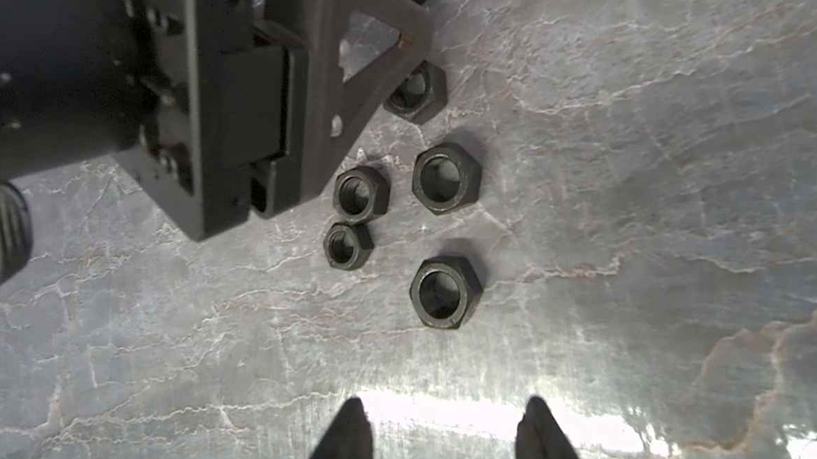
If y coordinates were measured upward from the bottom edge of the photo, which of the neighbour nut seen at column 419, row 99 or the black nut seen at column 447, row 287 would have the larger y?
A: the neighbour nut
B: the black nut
A
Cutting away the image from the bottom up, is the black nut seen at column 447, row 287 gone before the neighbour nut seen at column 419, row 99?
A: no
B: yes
B
